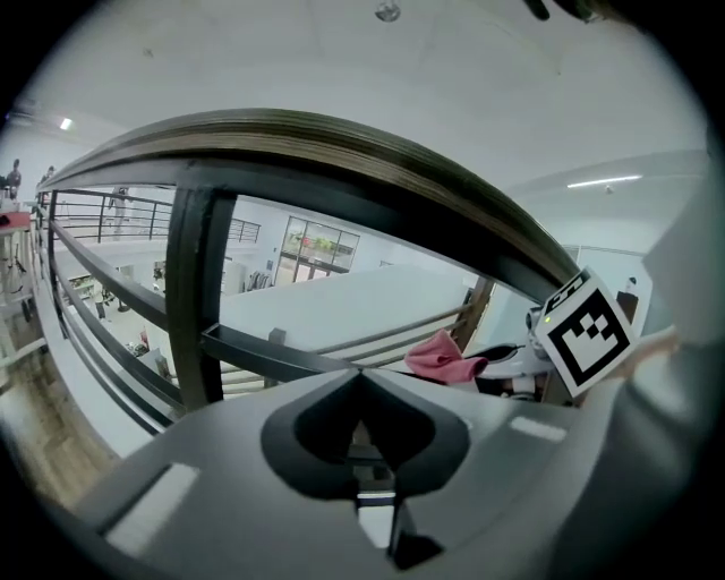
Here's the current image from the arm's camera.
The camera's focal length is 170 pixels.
**Question:** Find the real distance, not the image one, between the spot at pixel (x=446, y=278) and the spot at pixel (x=502, y=300).
**Answer:** 6.5 ft

**Question:** What's the camera's distance to the spot at pixel (x=468, y=329)?
**Answer:** 4.8 ft

**Question:** So how far away from us is the spot at pixel (x=446, y=278) in this picture?
**Answer:** 4.9 ft

**Question:** In this photo, does the spot at pixel (x=280, y=313) lie less than 2 ft from the point the shot was taken from? (Y/N)
**Answer:** N

**Question:** Let me know the depth of the spot at pixel (x=337, y=352).
**Answer:** 5.0 ft

**Question:** Find how much deeper the spot at pixel (x=502, y=300) is than the spot at pixel (x=350, y=315) in this image.
**Answer:** 3.2 ft

**Question:** How far is the spot at pixel (x=350, y=315) away from the spot at pixel (x=394, y=324)?
**Answer:** 1.4 ft

